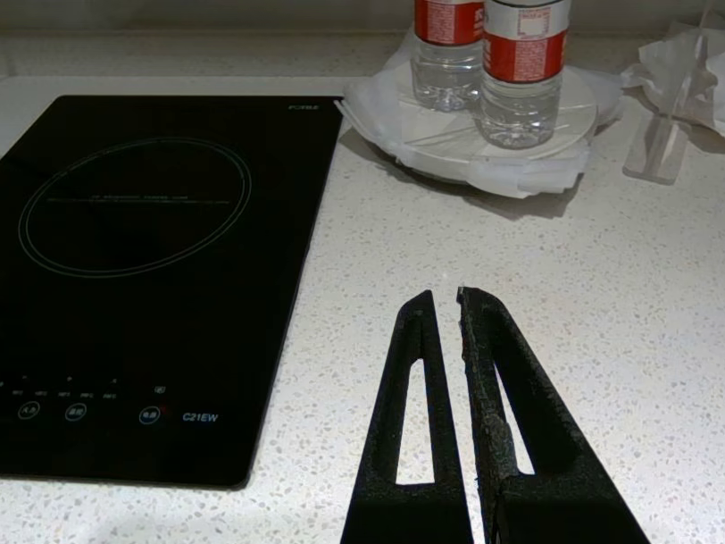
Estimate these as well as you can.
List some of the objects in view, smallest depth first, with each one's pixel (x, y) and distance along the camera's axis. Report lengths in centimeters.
1. clear plastic water bottle: [525, 41], 40.9 cm
2. white plate: [444, 144], 48.2 cm
3. clear plastic water bottle: [447, 55], 48.4 cm
4. crumpled white tissue: [371, 105], 50.2 cm

